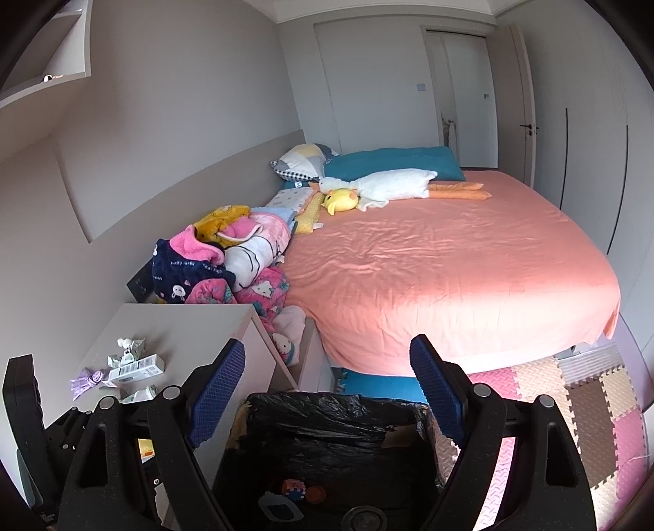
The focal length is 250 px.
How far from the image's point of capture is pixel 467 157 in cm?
329.4

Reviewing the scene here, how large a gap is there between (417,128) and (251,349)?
2857 millimetres

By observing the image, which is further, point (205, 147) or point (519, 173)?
point (519, 173)

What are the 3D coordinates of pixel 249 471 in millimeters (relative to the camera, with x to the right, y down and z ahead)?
(-144, 363, 340)

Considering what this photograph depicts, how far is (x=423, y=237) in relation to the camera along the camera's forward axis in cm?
106.6

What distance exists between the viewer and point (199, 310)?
48.3cm

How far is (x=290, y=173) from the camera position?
1.718 m

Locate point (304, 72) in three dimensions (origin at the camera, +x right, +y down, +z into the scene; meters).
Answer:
(-0.253, -2.220, 2.094)

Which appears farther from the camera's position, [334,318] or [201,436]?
[334,318]

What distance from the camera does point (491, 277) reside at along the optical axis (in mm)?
778

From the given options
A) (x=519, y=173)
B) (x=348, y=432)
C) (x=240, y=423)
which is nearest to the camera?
(x=240, y=423)

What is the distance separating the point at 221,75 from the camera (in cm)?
102.0

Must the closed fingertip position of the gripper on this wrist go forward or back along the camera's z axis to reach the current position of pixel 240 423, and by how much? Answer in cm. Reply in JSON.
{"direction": "forward", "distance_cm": 23.4}

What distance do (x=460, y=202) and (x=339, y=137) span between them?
1.805 m

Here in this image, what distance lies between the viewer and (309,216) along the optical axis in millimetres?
1384

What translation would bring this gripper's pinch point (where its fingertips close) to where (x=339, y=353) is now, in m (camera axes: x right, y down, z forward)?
(0.044, 0.263, 0.800)

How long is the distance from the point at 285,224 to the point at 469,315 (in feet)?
2.803

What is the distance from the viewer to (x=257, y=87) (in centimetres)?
146.0

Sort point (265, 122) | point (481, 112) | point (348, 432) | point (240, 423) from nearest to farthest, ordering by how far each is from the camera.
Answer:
1. point (240, 423)
2. point (348, 432)
3. point (265, 122)
4. point (481, 112)

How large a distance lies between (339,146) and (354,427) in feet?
9.229

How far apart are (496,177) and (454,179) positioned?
16.65 inches

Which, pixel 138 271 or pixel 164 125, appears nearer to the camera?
pixel 138 271

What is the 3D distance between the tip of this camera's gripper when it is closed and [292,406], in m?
0.323

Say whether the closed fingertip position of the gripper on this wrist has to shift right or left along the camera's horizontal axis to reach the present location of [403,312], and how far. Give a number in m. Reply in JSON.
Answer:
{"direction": "right", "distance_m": 0.251}

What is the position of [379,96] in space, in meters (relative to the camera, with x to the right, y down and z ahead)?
(0.571, -1.950, 2.201)

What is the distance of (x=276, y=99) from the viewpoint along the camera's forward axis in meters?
1.824

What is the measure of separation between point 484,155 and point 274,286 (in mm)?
4134
